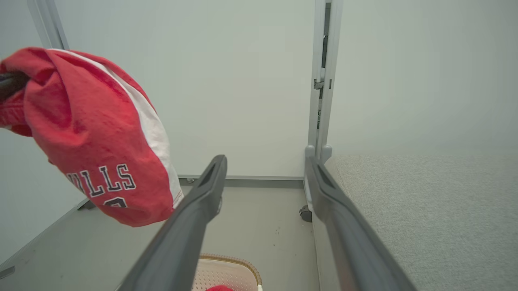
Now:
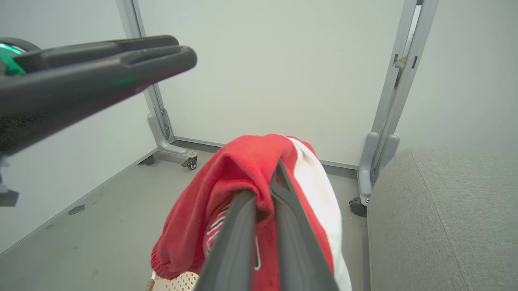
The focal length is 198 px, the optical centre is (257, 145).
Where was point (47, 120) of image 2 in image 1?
moved
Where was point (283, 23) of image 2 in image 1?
[218, 57]
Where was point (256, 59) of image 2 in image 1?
[196, 90]
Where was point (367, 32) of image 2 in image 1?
[289, 62]
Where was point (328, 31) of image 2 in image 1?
[258, 62]
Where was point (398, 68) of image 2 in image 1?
[318, 89]
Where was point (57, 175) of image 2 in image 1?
out of view
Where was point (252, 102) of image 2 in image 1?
[198, 129]
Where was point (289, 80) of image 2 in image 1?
[230, 106]
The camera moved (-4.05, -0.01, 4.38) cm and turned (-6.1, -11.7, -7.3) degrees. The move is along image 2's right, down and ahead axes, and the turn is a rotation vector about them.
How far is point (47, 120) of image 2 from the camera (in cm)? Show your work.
In image 1: it moved, so can't triangulate
Depth by eye ≈ 7.2 cm
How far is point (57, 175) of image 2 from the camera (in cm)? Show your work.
In image 1: out of view, so can't triangulate
Depth by eye ≈ 61.3 cm
